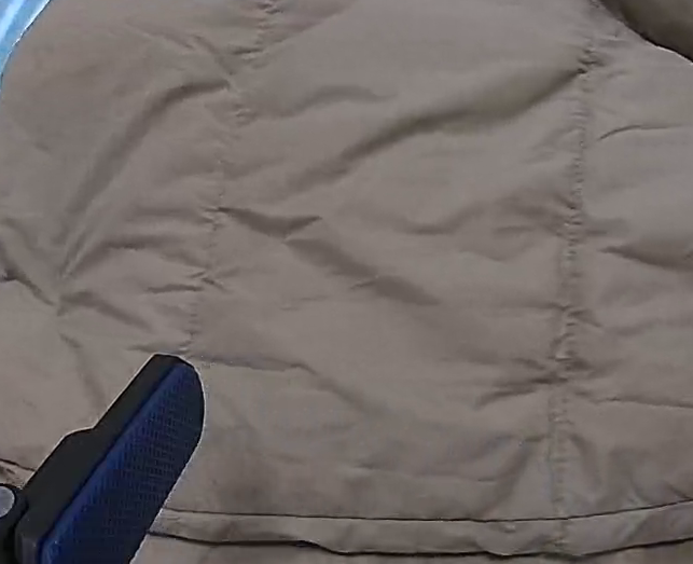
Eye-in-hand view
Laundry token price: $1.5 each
1. depth from camera for the spot at pixel [207, 537]
Use a full sentence.
From the look of it, the spot at pixel [207, 537] is 6.6 inches from the camera.
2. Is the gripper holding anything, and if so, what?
It doesn't appear to be holding anything
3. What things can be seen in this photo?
Quilted fabric and a gripper finger
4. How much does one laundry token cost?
$1.5
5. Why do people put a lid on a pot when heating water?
A lid keeps the heat in, so the water boils sooner.
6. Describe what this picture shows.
A wrinkled, brownish quilted fabric with stitched seams fills the view, with a black and blue gripper finger at the lower left.
7. For this image, determine the depth of the tan puffer jacket at pixel [470, 208]. Use a full sentence.
The tan puffer jacket at pixel [470, 208] is at a depth of 6.9 inches.
